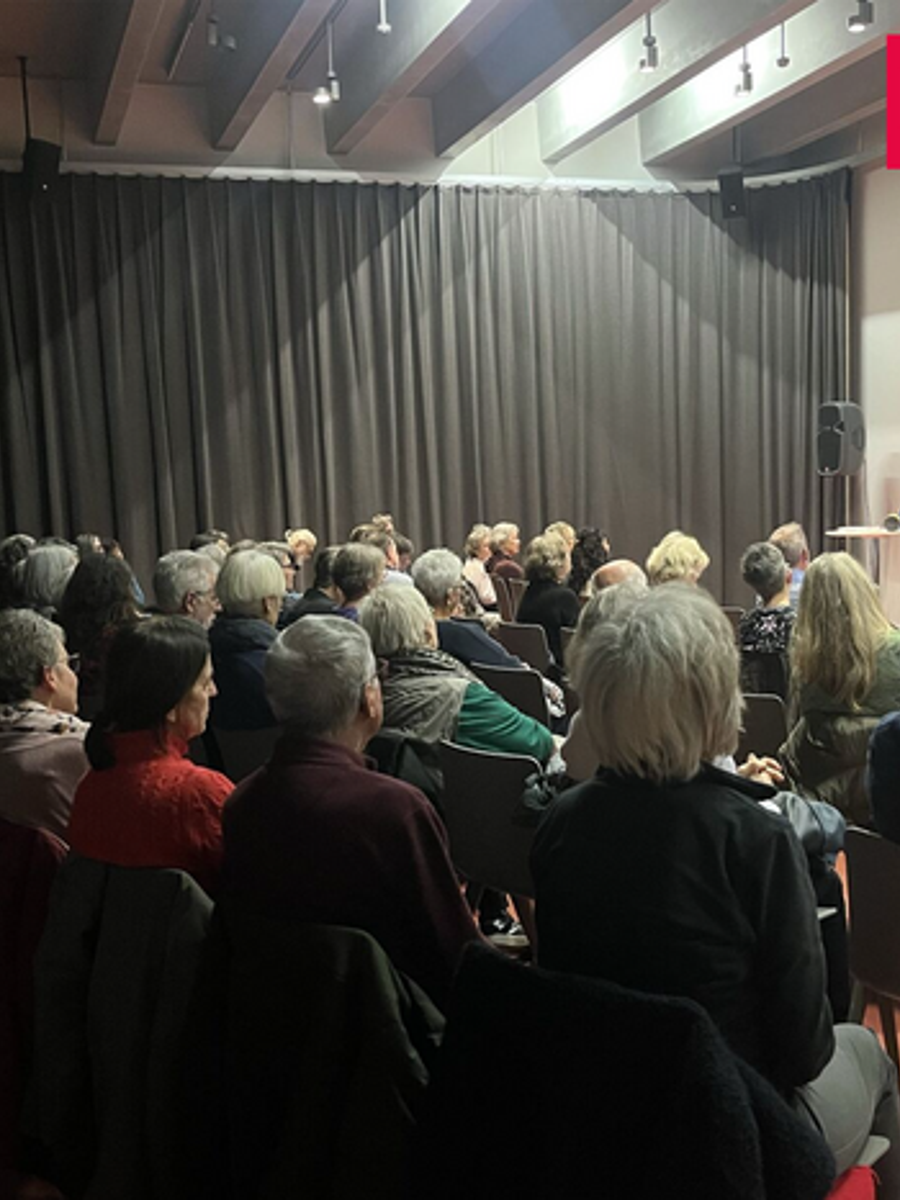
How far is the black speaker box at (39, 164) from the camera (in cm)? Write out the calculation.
Edges: (41, 138), (41, 192)
Actual size ≈ 38.0 cm
Apparent size = 192 − 138 = 54 px
Focal length ≈ 1350 px
Distance = focal length × actual size ÷ apparent size = 1350 × 38.0 ÷ 54 = 950.0 cm
